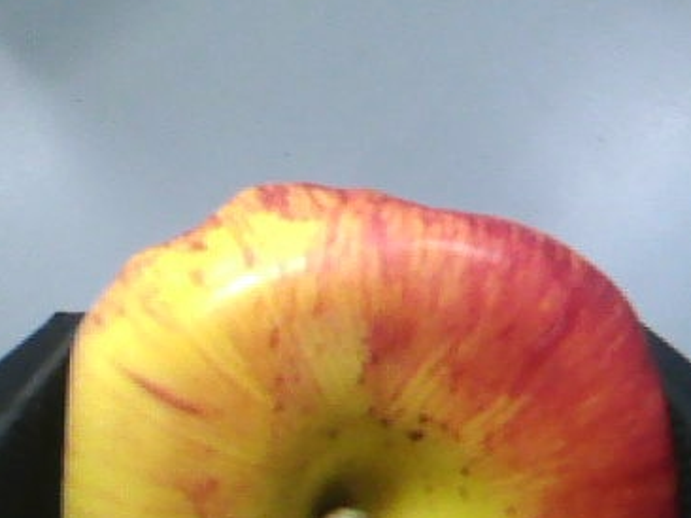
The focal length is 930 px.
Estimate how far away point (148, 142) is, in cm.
136.3
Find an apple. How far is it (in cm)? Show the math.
Location: (370, 413)
Endpoints: (68, 410), (665, 410)
Size in pixels = 665 − 68 = 597 px
Actual size ≈ 6.0 cm
Depth = focal length × actual size ÷ size in pixels = 930 × 6.0 ÷ 597 = 9.3 cm
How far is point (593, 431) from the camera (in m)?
0.092
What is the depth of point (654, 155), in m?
1.328
